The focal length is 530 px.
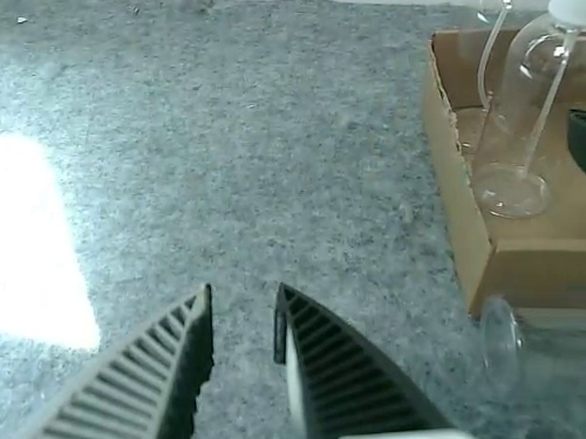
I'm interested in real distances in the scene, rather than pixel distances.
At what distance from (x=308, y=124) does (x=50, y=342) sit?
7.81 inches

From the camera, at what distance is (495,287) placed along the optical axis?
0.222 meters

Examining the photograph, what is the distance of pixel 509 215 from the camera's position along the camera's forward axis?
0.284 meters

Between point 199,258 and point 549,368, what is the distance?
16.8 cm

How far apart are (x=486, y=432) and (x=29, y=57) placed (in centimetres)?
41.9

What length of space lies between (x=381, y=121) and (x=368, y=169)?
46mm

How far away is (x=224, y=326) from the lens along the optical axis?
0.249 m

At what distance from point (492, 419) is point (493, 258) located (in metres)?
0.065

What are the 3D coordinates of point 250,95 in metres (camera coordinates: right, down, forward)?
(-0.030, -0.087, 0.369)

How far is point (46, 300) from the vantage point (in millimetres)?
265

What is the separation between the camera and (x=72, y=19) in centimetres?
46.4

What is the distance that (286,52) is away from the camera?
1.319ft

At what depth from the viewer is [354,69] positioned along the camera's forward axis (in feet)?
1.256

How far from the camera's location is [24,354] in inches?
9.67

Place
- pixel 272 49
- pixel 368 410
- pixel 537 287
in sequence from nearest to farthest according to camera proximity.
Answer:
pixel 368 410, pixel 537 287, pixel 272 49

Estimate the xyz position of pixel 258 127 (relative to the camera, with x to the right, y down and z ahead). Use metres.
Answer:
(-0.023, -0.061, 0.345)

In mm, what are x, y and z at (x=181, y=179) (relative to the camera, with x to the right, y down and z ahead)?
(-68, -24, 318)

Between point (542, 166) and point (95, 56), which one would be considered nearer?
point (542, 166)

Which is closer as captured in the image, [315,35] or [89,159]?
[89,159]

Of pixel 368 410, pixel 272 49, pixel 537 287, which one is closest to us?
pixel 368 410

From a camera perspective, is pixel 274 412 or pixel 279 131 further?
pixel 279 131

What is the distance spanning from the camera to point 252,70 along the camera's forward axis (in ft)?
1.280

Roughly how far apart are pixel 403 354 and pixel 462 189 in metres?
0.078
